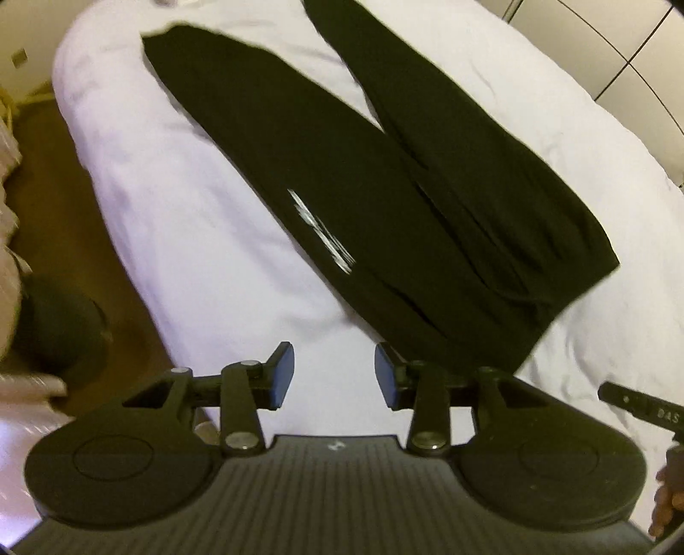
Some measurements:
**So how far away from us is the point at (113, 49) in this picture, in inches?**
About 17.0 inches from the camera.

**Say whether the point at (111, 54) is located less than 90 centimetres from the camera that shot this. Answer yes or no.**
Yes

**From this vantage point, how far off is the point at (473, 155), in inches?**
It's about 18.2 inches away.

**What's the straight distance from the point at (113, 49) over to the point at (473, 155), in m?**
My estimate is 0.772 metres.

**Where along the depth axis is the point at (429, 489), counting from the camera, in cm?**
It's roughly 4.8 centimetres from the lens.

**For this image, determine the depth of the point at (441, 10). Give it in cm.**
Its depth is about 73.7 centimetres.

